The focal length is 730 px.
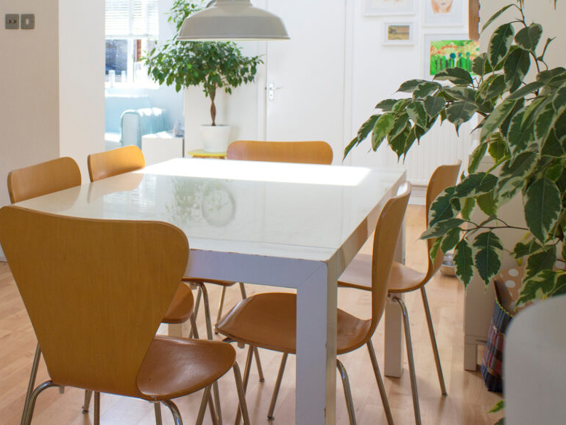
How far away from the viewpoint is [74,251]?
1.40 meters

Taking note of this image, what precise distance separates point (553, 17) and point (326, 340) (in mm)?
1738

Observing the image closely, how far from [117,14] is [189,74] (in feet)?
11.4

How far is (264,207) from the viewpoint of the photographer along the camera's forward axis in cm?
209

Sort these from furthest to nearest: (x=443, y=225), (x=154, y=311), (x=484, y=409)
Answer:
(x=484, y=409)
(x=154, y=311)
(x=443, y=225)

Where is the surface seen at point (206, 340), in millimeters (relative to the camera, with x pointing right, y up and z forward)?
(-194, -325, 1833)

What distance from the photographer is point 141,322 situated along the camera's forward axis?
4.67 ft

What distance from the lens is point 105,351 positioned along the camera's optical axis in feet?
4.81

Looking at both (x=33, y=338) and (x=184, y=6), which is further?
(x=184, y=6)

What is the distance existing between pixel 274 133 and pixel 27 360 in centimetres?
447

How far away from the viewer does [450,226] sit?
1.00 metres

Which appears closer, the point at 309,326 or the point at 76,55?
the point at 309,326

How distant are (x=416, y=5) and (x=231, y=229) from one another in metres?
5.27

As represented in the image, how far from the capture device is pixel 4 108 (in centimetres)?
429

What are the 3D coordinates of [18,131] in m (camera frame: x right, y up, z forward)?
(-1.57, 0.48, 4.27)

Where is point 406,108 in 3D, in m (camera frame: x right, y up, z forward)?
(0.17, 0.15, 1.02)

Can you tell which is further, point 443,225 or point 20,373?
point 20,373

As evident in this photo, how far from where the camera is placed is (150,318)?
1.42 meters

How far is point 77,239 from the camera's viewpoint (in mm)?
1388

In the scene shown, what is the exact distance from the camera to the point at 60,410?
7.81 ft

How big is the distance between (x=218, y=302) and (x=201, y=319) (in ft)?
1.01

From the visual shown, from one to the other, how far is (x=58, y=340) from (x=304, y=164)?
1863 mm

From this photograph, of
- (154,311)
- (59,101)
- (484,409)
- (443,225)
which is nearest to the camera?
(443,225)
